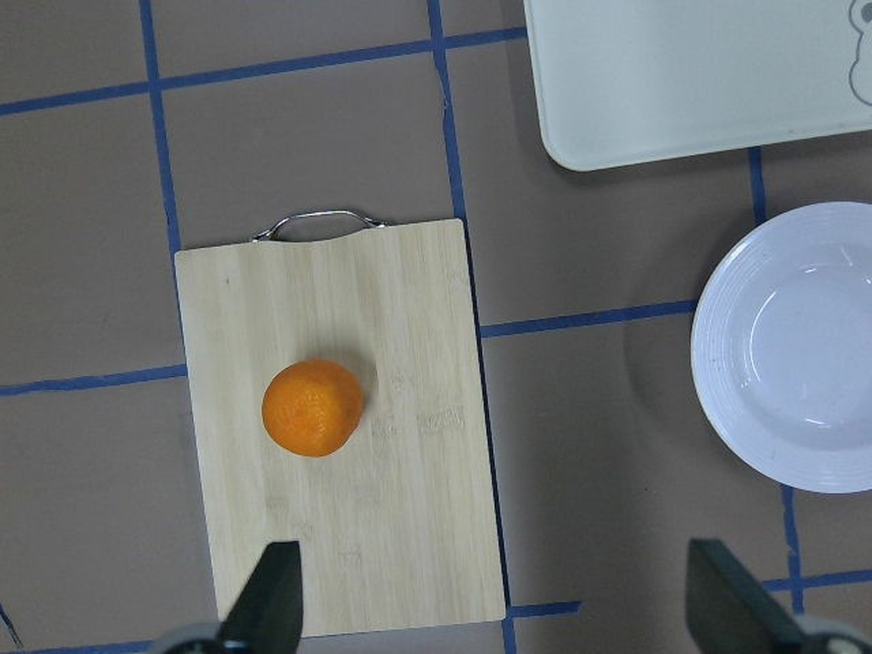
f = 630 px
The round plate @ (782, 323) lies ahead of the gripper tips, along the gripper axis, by 35 cm.
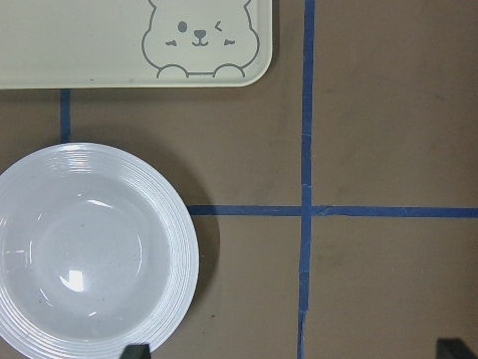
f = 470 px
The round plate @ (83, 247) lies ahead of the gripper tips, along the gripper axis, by 31 cm.
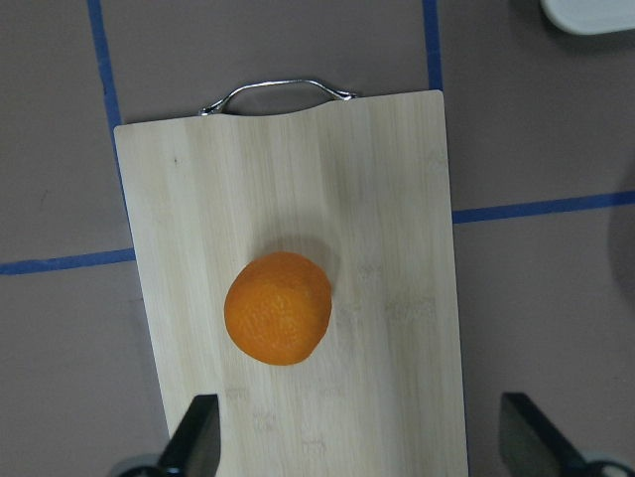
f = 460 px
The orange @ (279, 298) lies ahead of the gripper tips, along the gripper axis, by 13 cm.
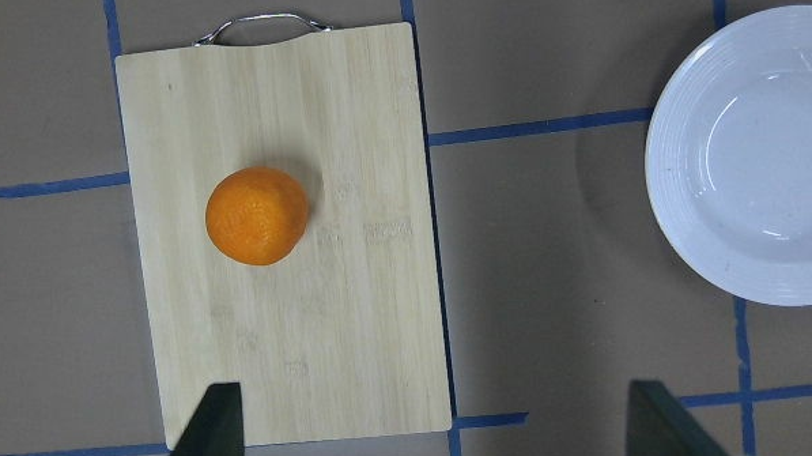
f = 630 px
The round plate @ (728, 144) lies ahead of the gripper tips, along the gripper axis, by 34 cm.
